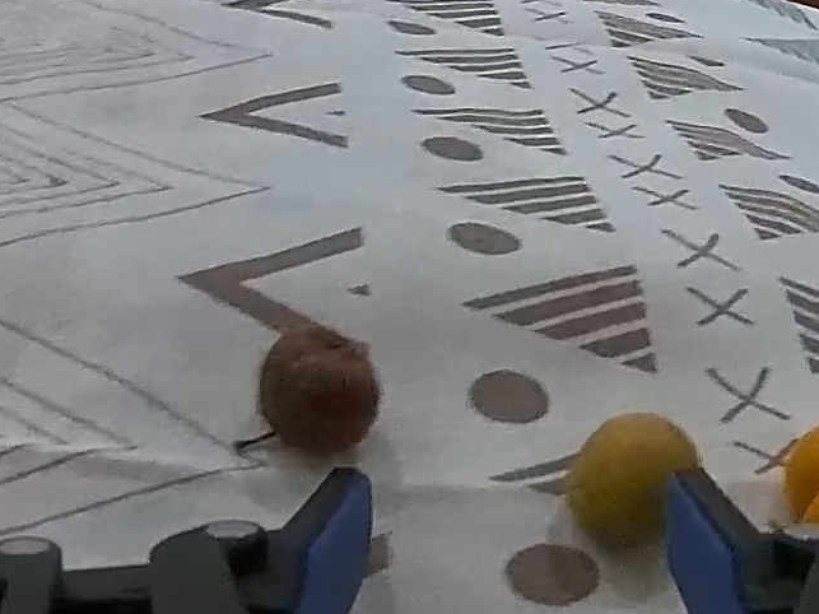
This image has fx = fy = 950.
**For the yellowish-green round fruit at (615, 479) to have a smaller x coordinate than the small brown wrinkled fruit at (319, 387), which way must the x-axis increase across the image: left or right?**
left

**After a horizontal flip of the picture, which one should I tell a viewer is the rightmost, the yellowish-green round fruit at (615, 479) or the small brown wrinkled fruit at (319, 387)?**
the small brown wrinkled fruit

